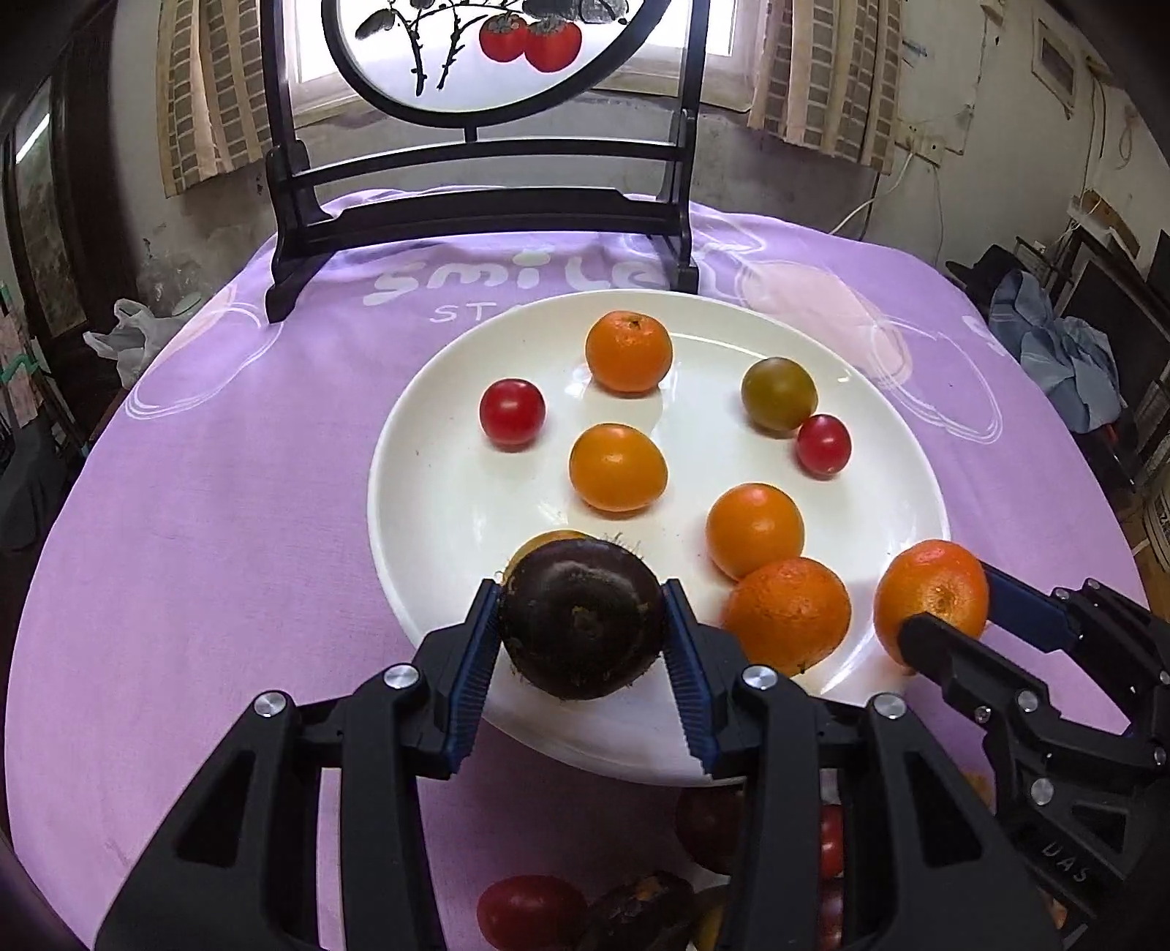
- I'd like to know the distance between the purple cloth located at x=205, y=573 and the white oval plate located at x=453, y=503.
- It comes to 13.2 centimetres.
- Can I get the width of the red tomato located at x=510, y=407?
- 2.9 centimetres
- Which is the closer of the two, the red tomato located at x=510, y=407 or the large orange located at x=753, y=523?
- The large orange is closest.
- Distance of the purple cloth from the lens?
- Somewhere near 15.6 centimetres.
